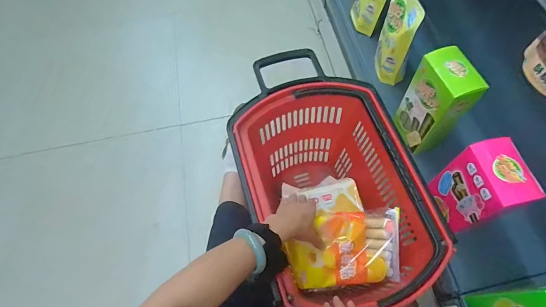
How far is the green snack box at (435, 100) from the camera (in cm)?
67.4
